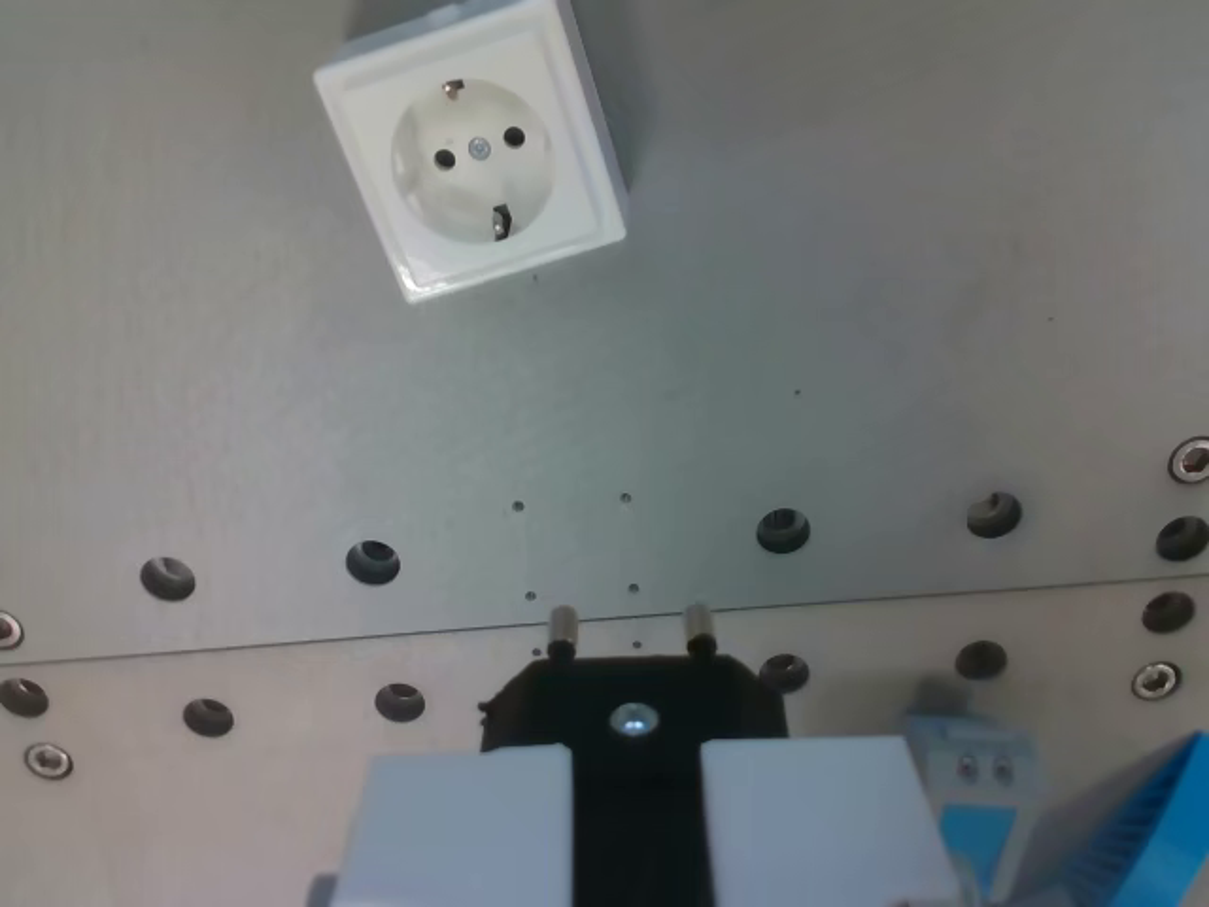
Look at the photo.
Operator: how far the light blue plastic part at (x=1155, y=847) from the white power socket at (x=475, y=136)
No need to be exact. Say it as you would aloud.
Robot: thirty-six centimetres
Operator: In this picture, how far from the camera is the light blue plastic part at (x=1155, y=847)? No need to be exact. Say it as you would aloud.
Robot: forty-four centimetres
